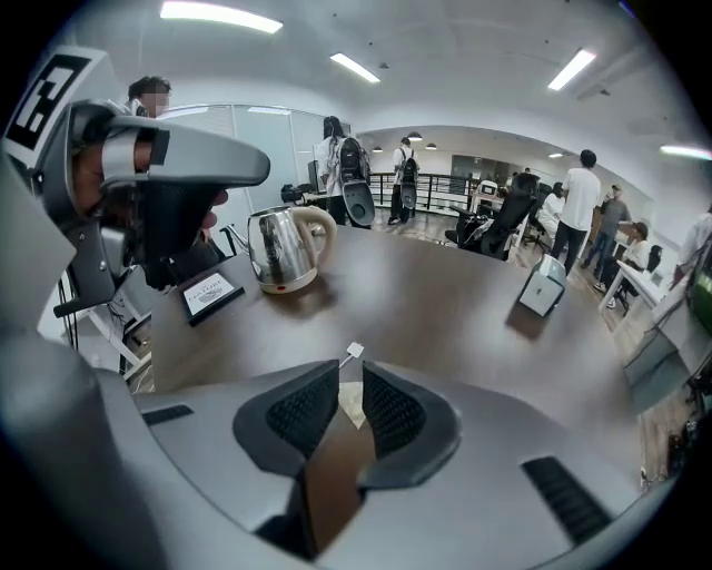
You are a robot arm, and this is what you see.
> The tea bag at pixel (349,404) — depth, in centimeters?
17.5 cm
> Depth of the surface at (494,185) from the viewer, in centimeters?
210.3 cm
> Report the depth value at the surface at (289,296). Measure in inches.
14.4 in
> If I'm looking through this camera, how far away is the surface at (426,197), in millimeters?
3878 mm
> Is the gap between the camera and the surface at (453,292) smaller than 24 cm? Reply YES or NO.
NO
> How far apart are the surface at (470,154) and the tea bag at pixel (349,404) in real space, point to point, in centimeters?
504.0 cm
